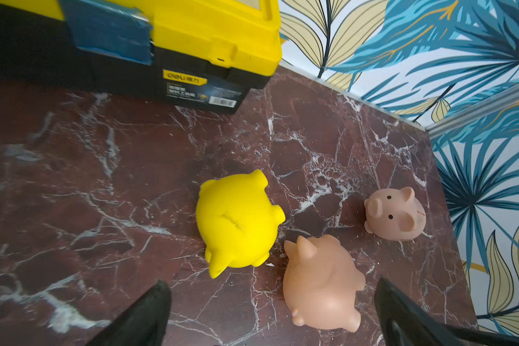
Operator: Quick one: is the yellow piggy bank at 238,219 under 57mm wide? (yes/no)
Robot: no
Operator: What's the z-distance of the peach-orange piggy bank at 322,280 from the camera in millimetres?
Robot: around 270mm
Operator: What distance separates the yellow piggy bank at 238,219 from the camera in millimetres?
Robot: around 239mm
